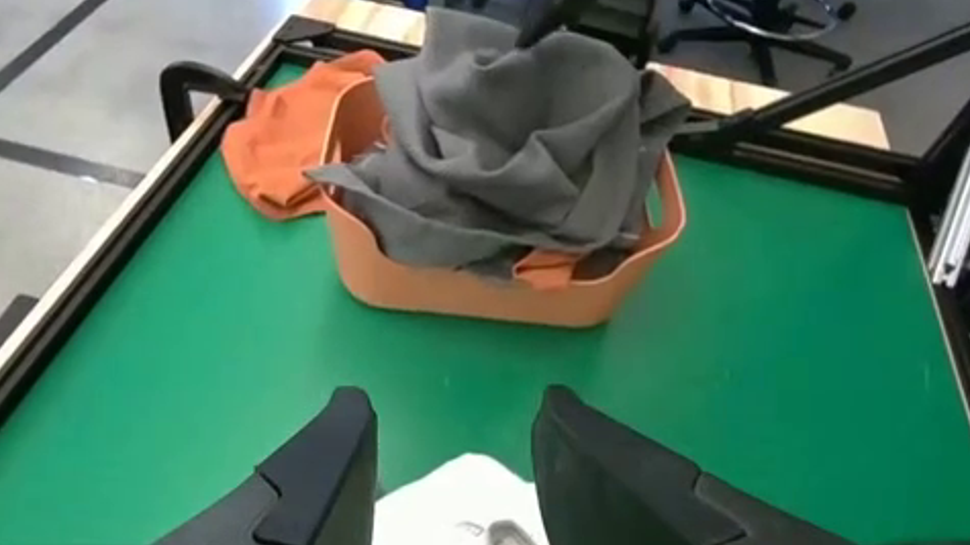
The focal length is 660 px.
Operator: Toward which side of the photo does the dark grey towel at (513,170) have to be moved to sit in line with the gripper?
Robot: left
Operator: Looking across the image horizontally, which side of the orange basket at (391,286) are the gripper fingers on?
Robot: right
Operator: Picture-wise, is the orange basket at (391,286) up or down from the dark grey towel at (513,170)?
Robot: down
